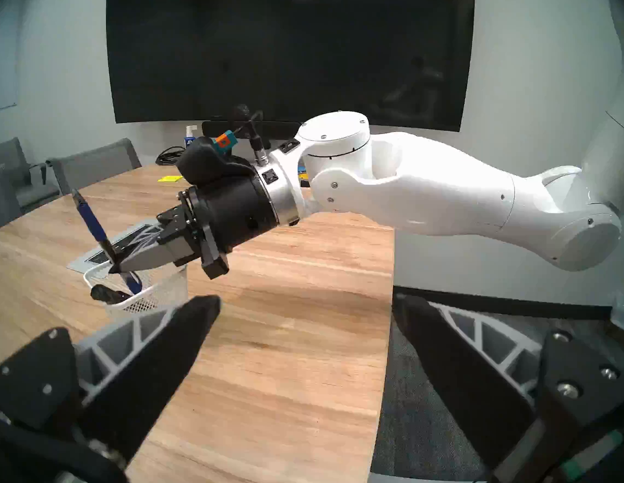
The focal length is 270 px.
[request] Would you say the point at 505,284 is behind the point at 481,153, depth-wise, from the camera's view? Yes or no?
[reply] Yes.
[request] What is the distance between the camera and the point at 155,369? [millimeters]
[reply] From the viewpoint of this photo, the point at 155,369 is 70 millimeters away.
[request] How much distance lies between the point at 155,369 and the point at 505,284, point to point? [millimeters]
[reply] Between the point at 155,369 and the point at 505,284, the distance is 1698 millimeters.
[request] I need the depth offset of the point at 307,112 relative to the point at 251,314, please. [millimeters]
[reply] The extra depth of the point at 307,112 over the point at 251,314 is 648 millimeters.
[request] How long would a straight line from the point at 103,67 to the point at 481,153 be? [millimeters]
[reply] The point at 481,153 lies at a distance from the point at 103,67 of about 1999 millimeters.
